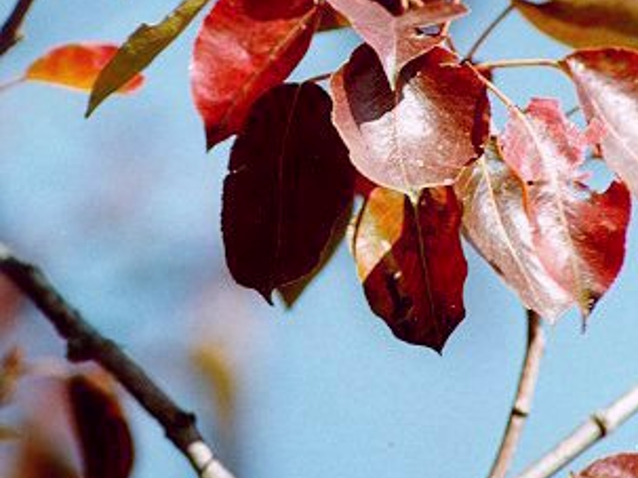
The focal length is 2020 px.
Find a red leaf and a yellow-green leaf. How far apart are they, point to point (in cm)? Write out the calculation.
Red leaf: at (283, 188), depth ≈ 58.9 cm
Yellow-green leaf: at (158, 34), depth ≈ 57.9 cm
Gap in the image plane ≈ 5.6 cm
Depth gap = 58.9 - 57.9 = 1.0 cm
Total distance = √(gap in the image plane² + depth gap²) = √(5.6² + 1.0²) = 5.7 cm
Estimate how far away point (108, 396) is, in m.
0.766
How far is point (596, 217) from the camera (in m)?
0.586
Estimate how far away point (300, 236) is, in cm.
58.9
